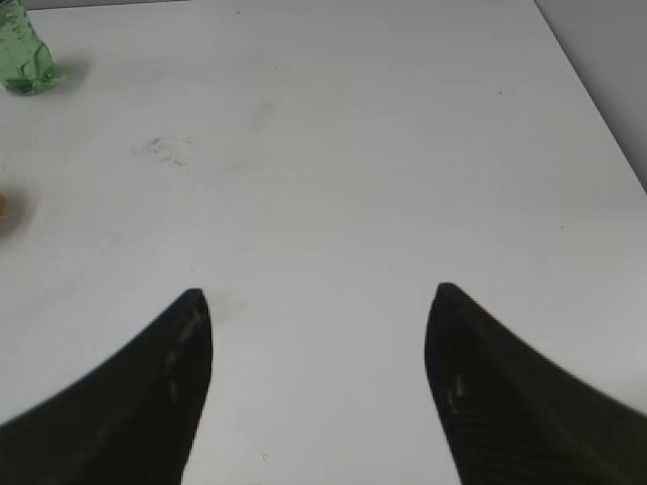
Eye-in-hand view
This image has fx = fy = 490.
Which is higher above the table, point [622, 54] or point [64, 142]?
point [622, 54]
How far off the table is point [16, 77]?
1.9 centimetres
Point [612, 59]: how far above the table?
2.6 centimetres
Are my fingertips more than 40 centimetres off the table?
no
